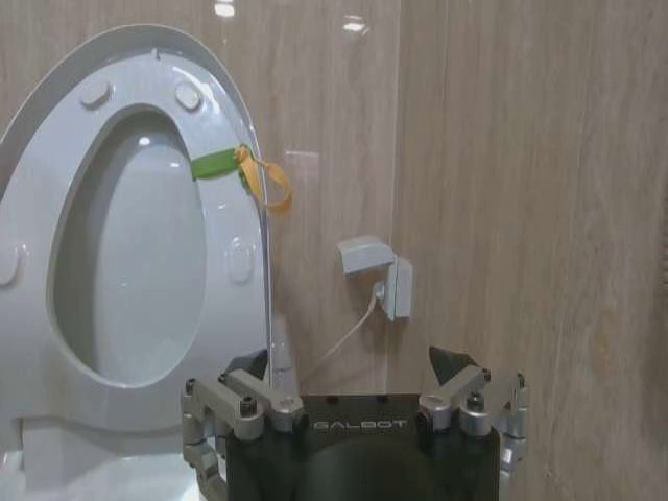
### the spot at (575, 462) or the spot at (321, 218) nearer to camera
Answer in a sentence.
The spot at (575, 462) is nearer.

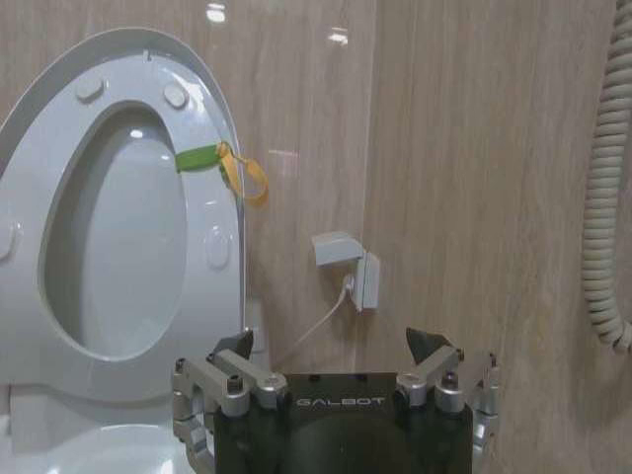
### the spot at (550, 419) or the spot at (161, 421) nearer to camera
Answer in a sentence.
The spot at (550, 419) is nearer.

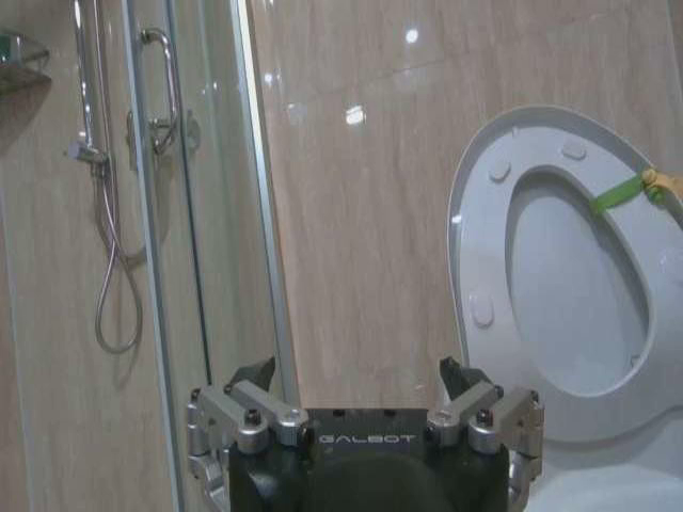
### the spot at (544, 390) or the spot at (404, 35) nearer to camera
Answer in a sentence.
The spot at (544, 390) is nearer.

